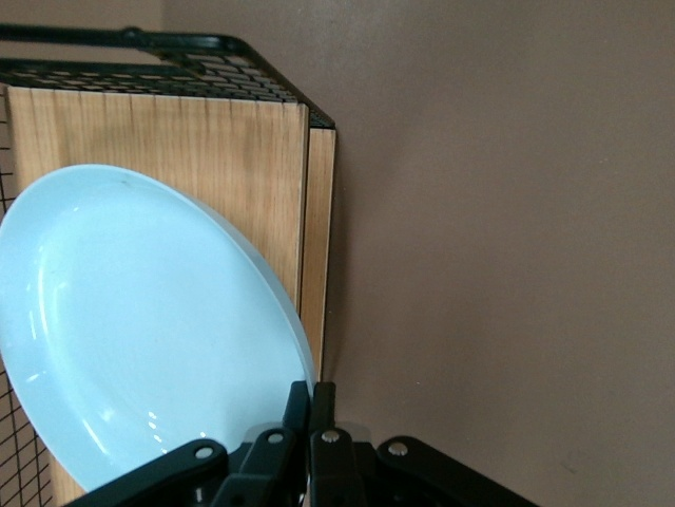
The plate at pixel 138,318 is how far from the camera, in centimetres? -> I'd estimate 18.6 cm.
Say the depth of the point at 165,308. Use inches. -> That's 7.1 in.
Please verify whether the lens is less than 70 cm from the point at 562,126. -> yes
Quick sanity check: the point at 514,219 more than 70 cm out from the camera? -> no
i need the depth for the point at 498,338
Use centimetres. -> Approximately 37.4 cm.
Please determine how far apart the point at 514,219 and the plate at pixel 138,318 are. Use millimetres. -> Around 297 mm, point to point.
